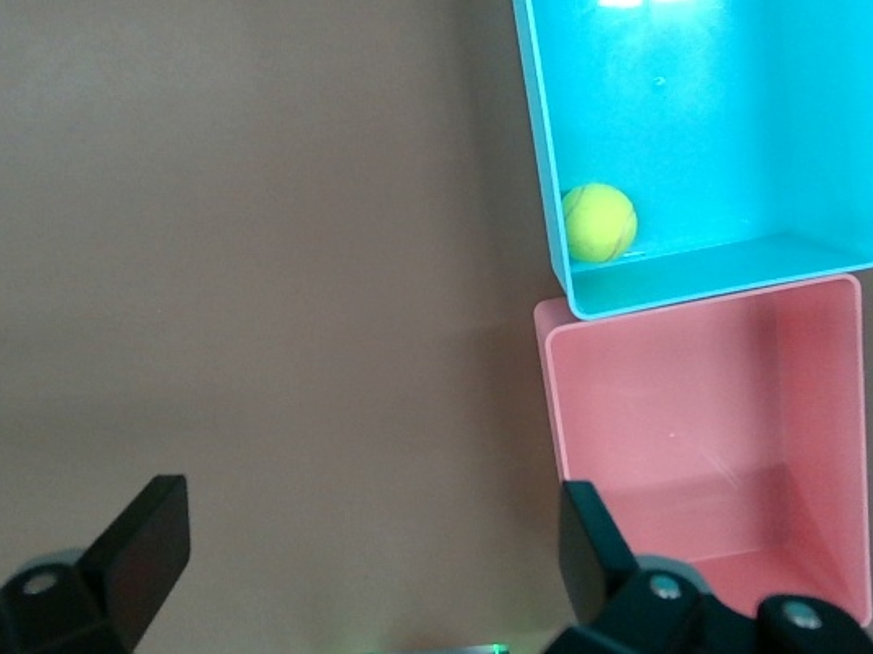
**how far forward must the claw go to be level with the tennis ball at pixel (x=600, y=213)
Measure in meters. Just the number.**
0.353

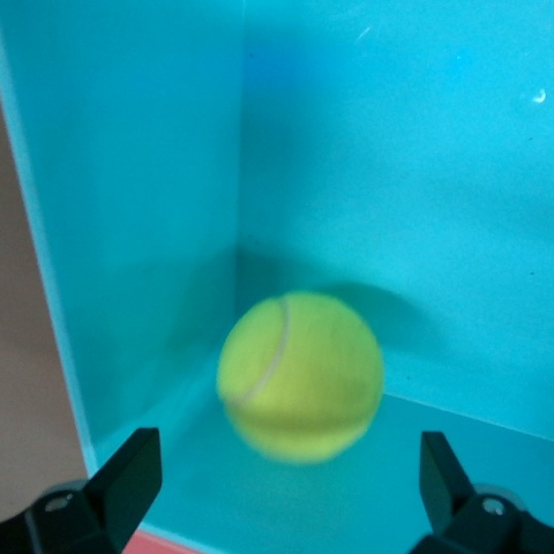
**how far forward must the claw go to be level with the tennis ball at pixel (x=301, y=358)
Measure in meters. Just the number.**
0.007

